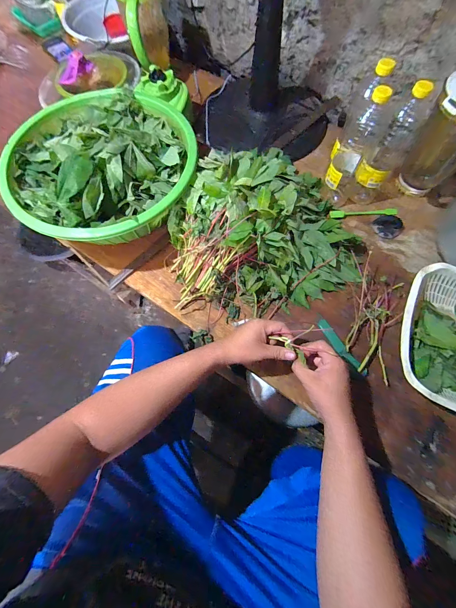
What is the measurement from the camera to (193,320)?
61.8 centimetres

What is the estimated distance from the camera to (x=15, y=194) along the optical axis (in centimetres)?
55.6

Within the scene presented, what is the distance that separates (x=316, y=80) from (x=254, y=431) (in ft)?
3.85

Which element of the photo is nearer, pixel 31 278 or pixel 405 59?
pixel 405 59

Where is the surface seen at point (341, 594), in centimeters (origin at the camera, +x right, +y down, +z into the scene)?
(14.1, 35.9, 32.2)

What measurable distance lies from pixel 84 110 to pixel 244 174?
0.46 metres

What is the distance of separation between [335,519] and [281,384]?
23.4 centimetres

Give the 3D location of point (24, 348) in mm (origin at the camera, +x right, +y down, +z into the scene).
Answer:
(-834, 183, 1066)

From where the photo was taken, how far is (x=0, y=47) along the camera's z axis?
35.91 inches

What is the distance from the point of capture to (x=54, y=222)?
1.721 feet

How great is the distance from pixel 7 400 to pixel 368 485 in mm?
1231

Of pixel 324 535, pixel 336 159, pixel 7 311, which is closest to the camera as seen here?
pixel 324 535

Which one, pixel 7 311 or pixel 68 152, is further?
pixel 7 311

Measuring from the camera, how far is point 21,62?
0.93 m

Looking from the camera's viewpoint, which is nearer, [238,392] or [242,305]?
[242,305]

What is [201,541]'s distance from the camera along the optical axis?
0.38m

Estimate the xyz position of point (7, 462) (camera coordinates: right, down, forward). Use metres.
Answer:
(-0.245, 0.176, 0.290)

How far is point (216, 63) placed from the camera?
958 mm

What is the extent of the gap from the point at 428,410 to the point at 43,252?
54.65 inches

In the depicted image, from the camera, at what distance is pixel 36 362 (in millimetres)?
1052

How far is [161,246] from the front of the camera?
668 millimetres

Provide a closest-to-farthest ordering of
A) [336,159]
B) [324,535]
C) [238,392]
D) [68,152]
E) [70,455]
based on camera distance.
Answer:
1. [70,455]
2. [324,535]
3. [68,152]
4. [336,159]
5. [238,392]

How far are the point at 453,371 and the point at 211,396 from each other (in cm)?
72.8
